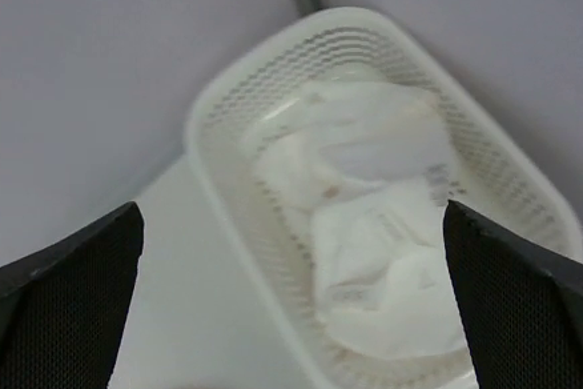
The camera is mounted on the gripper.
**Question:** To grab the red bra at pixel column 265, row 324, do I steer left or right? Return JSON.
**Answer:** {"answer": null}

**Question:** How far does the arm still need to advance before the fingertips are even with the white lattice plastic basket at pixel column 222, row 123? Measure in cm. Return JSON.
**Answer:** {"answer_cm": 28.4}

